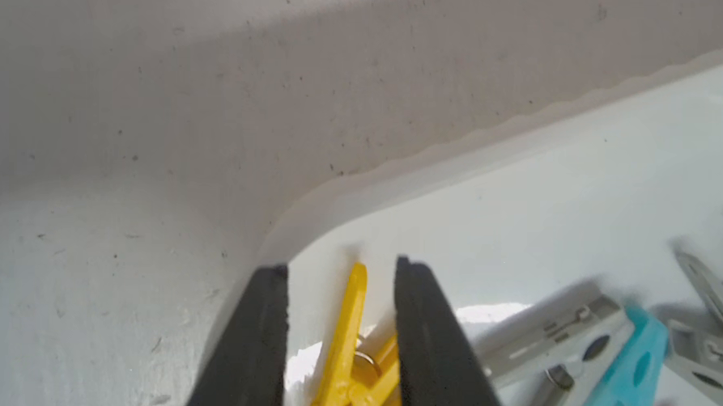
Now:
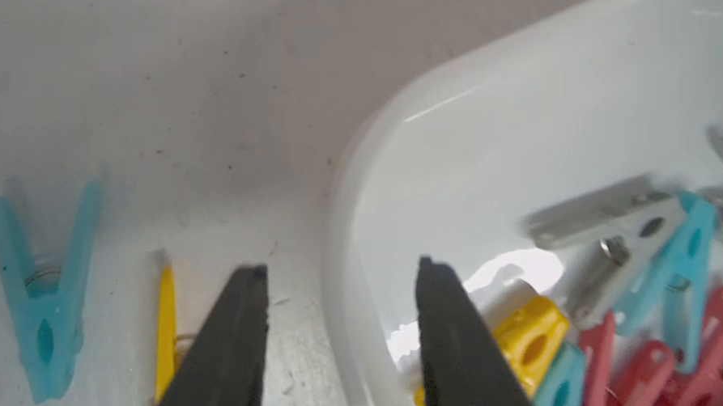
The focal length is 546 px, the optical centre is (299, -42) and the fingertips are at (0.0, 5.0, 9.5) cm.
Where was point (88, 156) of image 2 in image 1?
out of view
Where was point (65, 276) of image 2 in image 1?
out of view
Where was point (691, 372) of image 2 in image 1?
out of view
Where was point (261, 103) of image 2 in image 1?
[156, 188]
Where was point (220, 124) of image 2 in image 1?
[108, 209]
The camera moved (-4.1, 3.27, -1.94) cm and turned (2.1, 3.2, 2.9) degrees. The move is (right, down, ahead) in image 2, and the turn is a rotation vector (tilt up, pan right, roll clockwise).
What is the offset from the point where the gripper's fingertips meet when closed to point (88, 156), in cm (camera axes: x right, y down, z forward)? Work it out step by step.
Match in image 1: out of view, so can't triangulate
Depth by eye: about 17.9 cm
Right of the camera: about -7.0 cm
Down from the camera: about 6.1 cm
From the fingertips = (right, down, depth) - fingertips = (-7.0, 6.1, 17.9) - (0.0, 5.0, 9.5) = (-7.0, 1.1, 8.4) cm
Between the fingers? no
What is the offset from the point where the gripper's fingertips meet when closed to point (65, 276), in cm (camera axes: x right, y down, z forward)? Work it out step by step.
Match in image 1: out of view, so can't triangulate
Depth by eye: about 16.6 cm
Right of the camera: about -7.2 cm
Down from the camera: about 9.1 cm
From the fingertips = (right, down, depth) - fingertips = (-7.2, 9.1, 16.6) - (0.0, 5.0, 9.5) = (-7.2, 4.1, 7.1) cm
Between the fingers? no
